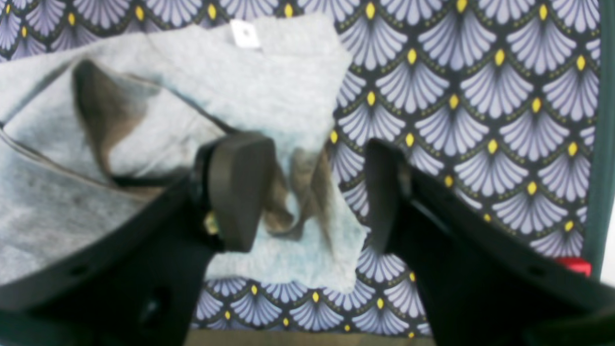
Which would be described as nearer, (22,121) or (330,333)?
(22,121)

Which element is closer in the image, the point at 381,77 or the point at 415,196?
the point at 415,196

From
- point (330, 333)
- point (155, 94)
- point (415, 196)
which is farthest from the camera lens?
point (330, 333)

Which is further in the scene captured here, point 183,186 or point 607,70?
point 607,70

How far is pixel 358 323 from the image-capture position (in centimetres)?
17.0

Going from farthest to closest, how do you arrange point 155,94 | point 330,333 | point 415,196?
point 330,333
point 155,94
point 415,196

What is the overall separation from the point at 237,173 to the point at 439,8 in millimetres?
116

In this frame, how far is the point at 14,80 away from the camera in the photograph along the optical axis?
0.133m

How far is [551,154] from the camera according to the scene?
133 mm

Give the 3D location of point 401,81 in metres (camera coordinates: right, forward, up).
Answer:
(0.045, 0.133, 0.044)

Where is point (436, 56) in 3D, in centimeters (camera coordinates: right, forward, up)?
(6.0, 12.8, 5.4)

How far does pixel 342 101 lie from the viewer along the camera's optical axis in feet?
0.453

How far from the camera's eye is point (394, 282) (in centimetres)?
16.1

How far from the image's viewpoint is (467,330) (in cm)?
6.3

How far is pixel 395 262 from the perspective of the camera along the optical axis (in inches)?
6.22

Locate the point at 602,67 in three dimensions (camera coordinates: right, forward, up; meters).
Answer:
(0.133, 0.122, 0.048)

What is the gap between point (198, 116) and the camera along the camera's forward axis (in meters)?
0.121

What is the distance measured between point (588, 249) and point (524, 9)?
126mm

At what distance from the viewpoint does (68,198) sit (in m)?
0.138

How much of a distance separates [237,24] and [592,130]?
170 mm

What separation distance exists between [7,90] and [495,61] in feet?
0.761

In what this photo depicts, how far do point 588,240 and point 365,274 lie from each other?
0.386 feet

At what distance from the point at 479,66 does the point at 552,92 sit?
36mm
